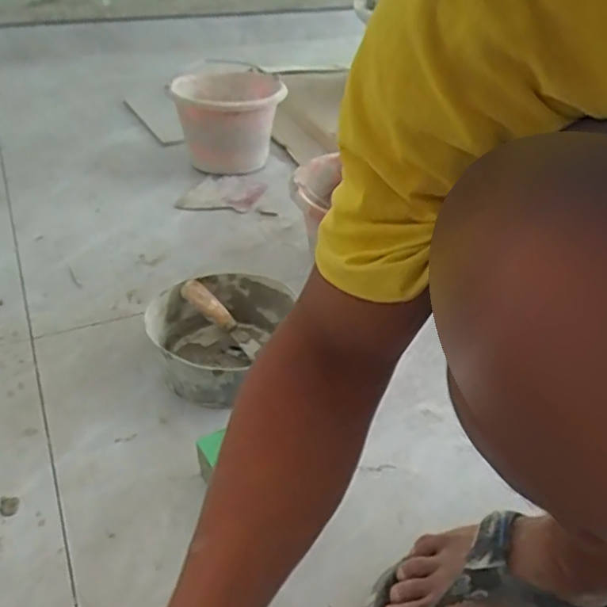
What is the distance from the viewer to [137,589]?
0.510m

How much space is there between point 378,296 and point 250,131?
3.144 feet

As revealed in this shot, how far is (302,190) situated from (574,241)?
0.617m

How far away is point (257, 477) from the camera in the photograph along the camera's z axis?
344 mm

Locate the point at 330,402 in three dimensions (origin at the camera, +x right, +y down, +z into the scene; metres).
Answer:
(0.016, 0.060, 0.361)

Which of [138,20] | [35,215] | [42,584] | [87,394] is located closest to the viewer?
[42,584]

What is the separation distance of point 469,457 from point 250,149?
0.786 meters

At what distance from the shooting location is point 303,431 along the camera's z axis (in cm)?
35.5

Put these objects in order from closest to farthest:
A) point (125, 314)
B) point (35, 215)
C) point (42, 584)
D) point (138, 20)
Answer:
point (42, 584)
point (125, 314)
point (35, 215)
point (138, 20)

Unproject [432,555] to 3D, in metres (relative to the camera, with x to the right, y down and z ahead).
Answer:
(0.107, 0.209, 0.500)

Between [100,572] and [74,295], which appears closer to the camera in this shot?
[100,572]

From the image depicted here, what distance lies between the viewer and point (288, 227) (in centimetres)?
107.0

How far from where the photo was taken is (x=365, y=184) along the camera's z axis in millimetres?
280

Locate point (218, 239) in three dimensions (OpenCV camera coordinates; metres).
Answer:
(-0.147, -0.110, 1.038)

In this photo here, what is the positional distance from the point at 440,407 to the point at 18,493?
0.456 metres

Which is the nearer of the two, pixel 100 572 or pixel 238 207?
pixel 100 572

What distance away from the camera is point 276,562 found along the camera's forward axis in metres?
0.358

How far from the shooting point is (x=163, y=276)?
91.6 cm

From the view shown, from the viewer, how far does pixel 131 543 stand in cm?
54.9

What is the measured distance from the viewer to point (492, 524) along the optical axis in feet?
1.628

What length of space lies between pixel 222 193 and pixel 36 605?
82.4cm

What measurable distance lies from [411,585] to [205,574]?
218 mm

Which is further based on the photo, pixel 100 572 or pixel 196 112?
pixel 196 112
